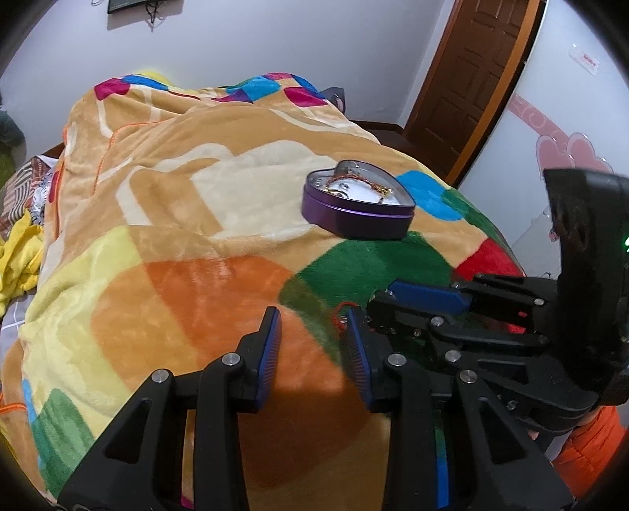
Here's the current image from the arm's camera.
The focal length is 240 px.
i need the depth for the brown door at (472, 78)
I'd say 116.0cm.
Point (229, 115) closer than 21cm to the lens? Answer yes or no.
no
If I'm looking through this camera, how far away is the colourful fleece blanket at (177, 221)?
It's roughly 18.3cm from the lens.
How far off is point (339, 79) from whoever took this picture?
I'd estimate 138.8cm.
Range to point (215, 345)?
10.1cm from the camera.
